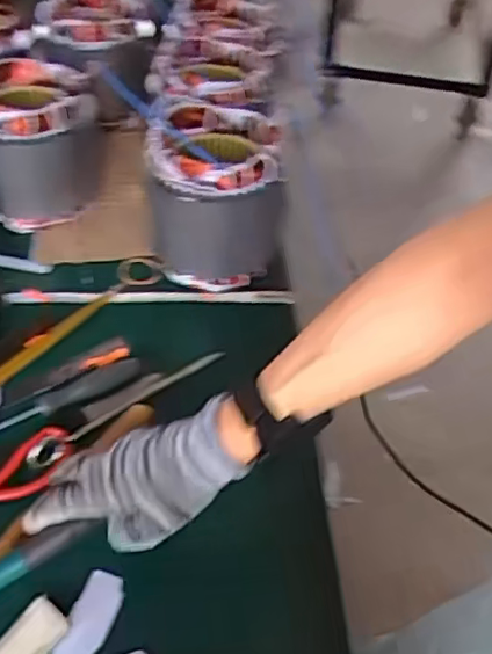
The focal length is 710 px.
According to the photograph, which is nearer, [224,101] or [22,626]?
[22,626]

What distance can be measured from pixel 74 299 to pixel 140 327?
0.294ft

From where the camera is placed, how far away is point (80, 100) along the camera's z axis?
0.76 meters

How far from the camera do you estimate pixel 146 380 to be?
0.69 m

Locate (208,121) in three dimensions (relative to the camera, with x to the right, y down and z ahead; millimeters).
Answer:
(-42, -230, 777)

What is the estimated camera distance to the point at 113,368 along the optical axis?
697mm

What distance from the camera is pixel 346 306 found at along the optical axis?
456 mm

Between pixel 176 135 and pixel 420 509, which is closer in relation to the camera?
pixel 176 135

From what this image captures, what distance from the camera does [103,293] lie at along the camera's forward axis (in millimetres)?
787

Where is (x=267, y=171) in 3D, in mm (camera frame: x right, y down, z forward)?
(22, -158, 710)

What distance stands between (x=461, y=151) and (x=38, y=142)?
2134 mm

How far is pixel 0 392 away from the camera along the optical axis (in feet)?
2.27

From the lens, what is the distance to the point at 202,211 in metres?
0.72

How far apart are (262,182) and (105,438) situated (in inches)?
11.55

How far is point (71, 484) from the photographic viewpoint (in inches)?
20.37

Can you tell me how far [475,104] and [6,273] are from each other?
221.0 cm

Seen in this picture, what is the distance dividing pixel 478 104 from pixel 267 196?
213.1cm

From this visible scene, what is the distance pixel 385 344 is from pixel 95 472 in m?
0.23

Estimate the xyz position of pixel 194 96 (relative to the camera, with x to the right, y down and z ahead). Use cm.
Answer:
(-6.2, -27.9, 83.9)

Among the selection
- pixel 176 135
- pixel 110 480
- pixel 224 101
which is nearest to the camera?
pixel 110 480

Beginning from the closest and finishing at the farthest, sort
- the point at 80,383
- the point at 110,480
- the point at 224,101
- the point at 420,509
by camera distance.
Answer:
the point at 110,480, the point at 80,383, the point at 224,101, the point at 420,509

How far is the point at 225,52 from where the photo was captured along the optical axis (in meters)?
0.91

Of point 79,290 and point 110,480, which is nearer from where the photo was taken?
point 110,480
